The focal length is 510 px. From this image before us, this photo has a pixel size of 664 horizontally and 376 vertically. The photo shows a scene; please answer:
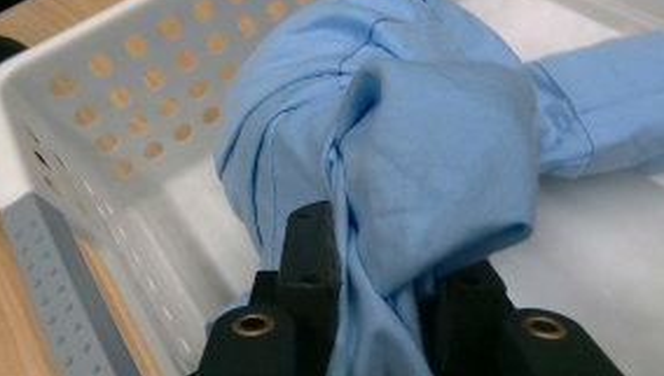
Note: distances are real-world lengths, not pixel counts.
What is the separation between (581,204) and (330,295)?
0.162 meters

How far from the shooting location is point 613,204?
20.0 centimetres

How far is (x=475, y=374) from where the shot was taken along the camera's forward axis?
0.076 m

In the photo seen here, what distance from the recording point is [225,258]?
209mm

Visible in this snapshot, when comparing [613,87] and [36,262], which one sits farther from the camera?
[613,87]

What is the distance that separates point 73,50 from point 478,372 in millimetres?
170

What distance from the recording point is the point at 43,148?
0.171 meters

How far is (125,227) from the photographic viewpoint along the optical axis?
211 mm

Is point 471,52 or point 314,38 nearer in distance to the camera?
point 314,38

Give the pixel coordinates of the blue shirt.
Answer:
(415, 129)

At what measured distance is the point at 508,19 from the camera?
0.896 ft

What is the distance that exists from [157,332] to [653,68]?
18.2 centimetres

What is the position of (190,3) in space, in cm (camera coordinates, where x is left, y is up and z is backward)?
(5.4, 7.0, -19.4)

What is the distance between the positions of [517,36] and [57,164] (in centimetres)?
22.2

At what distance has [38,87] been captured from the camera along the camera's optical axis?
6.98 inches

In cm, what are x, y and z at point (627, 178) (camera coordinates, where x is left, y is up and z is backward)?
(-11.9, 0.4, -20.6)

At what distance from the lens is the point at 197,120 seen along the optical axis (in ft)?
0.742
